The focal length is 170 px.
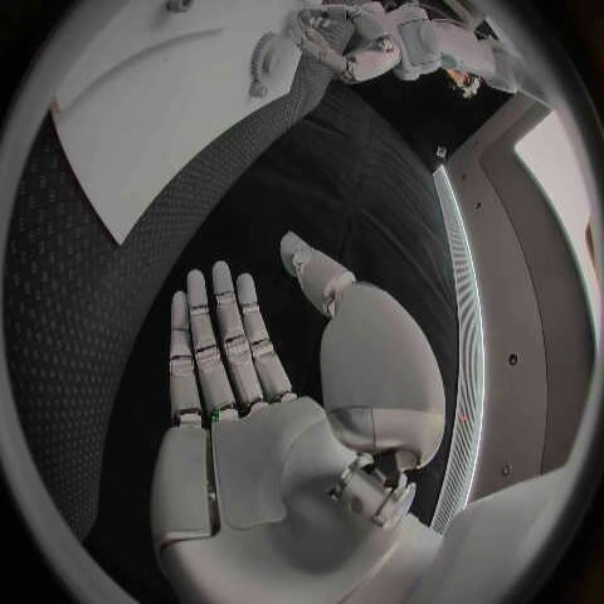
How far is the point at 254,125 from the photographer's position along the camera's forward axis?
22.8cm

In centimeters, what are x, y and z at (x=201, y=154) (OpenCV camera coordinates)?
(-11.8, -14.6, 15.9)

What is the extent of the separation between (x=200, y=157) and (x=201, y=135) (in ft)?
0.087

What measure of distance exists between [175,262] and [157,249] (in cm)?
6.4

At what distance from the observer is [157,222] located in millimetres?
145

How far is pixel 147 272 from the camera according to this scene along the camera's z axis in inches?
6.40

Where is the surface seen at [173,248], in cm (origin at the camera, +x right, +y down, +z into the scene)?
(-18.2, -6.1, 20.3)

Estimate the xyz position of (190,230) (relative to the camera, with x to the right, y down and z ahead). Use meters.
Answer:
(-0.172, -0.090, 0.231)

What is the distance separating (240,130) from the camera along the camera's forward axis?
203mm

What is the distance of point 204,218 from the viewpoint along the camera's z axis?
0.838 feet

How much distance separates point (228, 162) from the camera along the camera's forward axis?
0.229 metres

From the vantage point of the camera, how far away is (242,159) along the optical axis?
0.264 metres

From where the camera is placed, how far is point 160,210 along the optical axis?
0.141 m

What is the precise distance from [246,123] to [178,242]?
0.599ft

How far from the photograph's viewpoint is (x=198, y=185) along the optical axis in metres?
0.189
